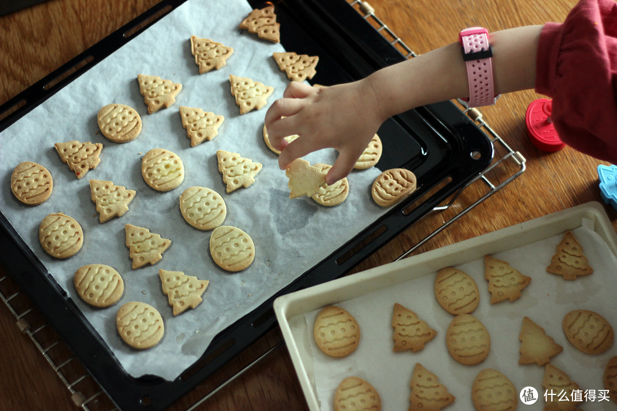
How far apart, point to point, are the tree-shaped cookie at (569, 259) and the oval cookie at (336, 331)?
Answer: About 223 millimeters apart.
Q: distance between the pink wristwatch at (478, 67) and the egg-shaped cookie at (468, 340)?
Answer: I'd say 238 millimeters.
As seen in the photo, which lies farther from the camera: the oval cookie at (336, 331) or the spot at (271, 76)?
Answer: I think the spot at (271, 76).
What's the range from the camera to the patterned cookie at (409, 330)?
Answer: About 591 millimeters.
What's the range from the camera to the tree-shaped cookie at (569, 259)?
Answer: It's about 608 millimeters away.
